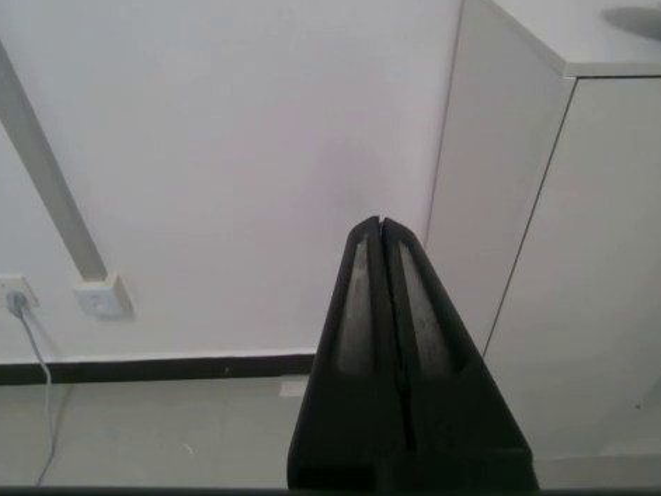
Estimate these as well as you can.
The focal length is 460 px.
Is distance camera to the spot at column 139, row 294 smaller than 40 centimetres? Answer in JSON.

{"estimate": false}

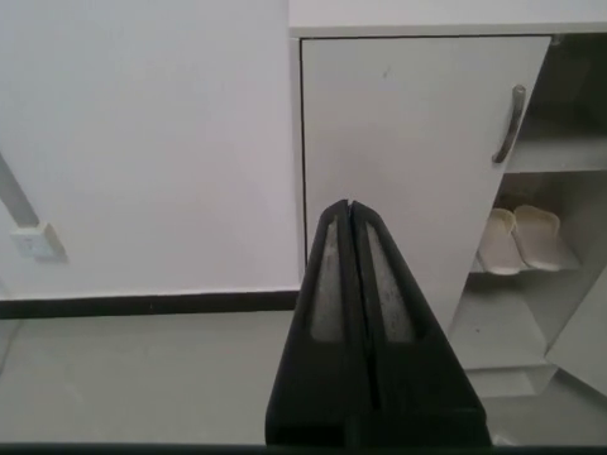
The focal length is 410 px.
Is distance camera to the spot at column 510, row 388 smaller than 100 centimetres? Answer in JSON.

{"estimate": true}

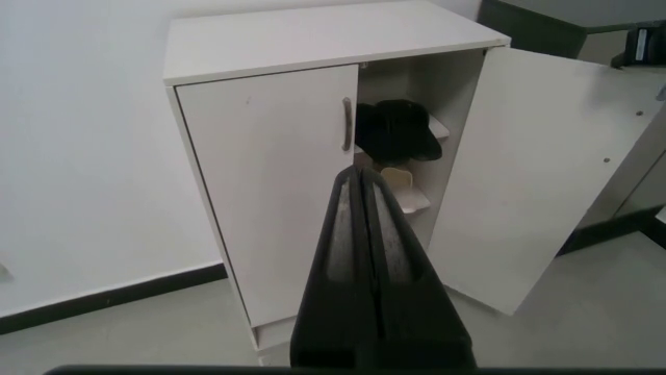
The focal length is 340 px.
Is distance camera to the spot at column 119, row 213 smaller than 100 centimetres? Answer in JSON.

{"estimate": true}

